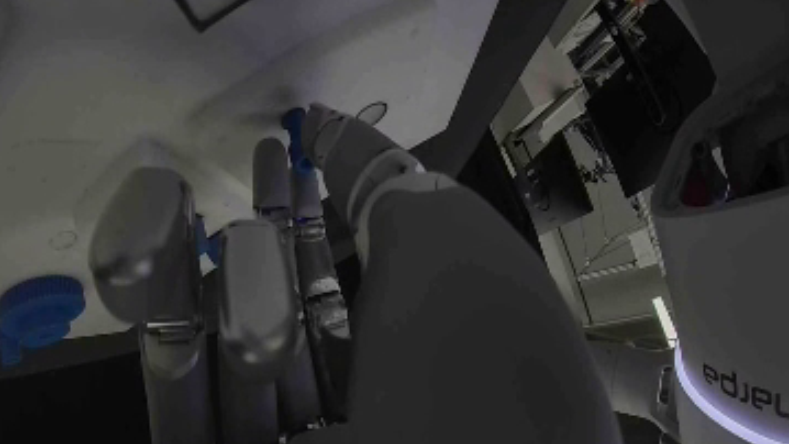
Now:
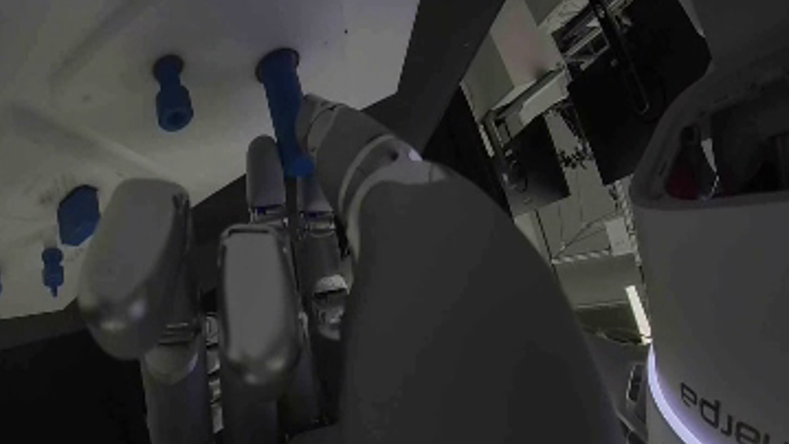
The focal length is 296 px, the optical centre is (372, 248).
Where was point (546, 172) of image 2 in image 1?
[568, 189]
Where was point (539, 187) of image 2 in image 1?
[562, 204]
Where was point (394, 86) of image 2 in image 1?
[443, 126]
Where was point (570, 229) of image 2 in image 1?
[594, 244]
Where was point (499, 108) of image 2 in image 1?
[519, 130]
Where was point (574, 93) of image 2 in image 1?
[592, 108]
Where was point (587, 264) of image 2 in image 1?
[613, 279]
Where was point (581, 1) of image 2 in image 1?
[594, 20]
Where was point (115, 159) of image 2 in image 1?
[228, 191]
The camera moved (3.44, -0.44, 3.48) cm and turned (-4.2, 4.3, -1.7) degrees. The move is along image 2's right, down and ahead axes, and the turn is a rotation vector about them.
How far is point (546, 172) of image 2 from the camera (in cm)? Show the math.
In image 1: (568, 189)
Lens distortion: too large to triangulate
Estimated depth ≈ 126.2 cm
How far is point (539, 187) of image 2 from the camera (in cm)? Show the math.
In image 1: (562, 204)
Lens distortion: too large to triangulate
Estimated depth ≈ 131.1 cm
